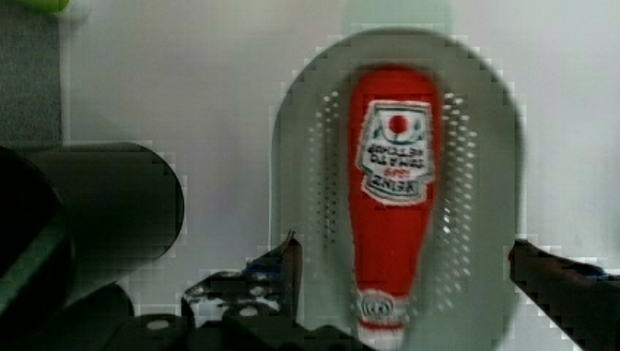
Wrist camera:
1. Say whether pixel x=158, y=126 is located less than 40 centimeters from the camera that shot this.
Yes.
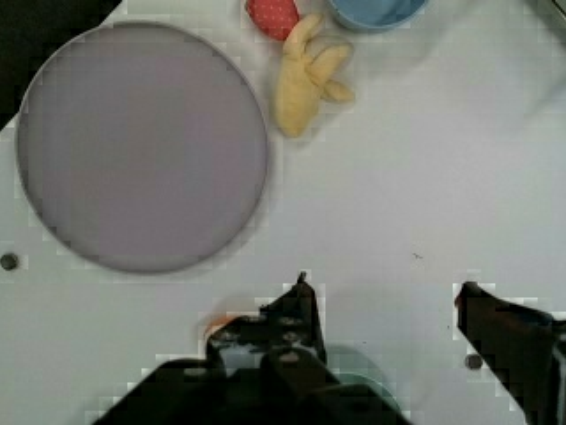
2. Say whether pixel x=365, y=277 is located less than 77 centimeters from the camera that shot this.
Yes.
